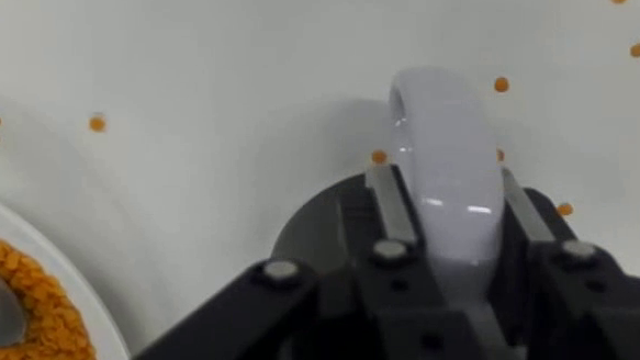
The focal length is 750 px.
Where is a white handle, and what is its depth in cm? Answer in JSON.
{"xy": [441, 133], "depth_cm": 15.4}
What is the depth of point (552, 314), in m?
0.12
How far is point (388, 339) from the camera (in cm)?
9.4
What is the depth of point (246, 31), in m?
0.21
